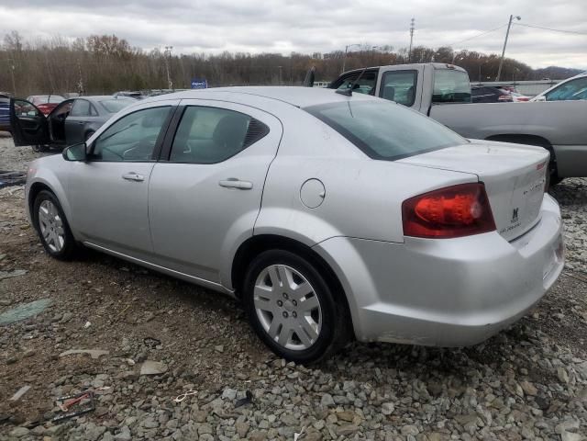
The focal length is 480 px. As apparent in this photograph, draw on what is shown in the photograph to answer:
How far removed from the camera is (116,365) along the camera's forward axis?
9.28ft

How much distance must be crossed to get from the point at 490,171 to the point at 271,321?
4.81 ft

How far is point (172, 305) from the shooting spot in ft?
11.7

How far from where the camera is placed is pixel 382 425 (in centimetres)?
231

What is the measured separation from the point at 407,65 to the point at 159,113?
4927mm

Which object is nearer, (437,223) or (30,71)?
(437,223)

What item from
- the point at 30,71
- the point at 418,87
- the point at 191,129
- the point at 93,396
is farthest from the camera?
the point at 30,71

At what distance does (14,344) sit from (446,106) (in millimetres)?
5593

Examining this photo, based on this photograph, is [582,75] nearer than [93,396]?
No

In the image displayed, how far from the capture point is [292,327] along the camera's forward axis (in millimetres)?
2701

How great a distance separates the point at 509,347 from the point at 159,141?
265cm

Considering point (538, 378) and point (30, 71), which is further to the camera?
point (30, 71)

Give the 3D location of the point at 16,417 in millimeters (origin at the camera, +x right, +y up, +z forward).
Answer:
(-1384, -982, 2383)

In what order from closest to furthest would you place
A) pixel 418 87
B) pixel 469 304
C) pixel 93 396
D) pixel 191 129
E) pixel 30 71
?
pixel 469 304
pixel 93 396
pixel 191 129
pixel 418 87
pixel 30 71

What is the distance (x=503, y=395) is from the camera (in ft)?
8.17

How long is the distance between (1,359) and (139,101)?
2052 mm

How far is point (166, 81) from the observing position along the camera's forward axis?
67.4m

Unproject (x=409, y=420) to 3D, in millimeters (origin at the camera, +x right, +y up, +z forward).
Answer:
(569, -978, 2342)

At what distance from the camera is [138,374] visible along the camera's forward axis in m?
2.74

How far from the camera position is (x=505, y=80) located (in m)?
63.0

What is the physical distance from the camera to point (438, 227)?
2.14 metres

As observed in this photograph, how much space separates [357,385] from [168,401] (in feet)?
3.31

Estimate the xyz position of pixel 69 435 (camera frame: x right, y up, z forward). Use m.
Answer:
(-1.07, -1.02, 2.27)
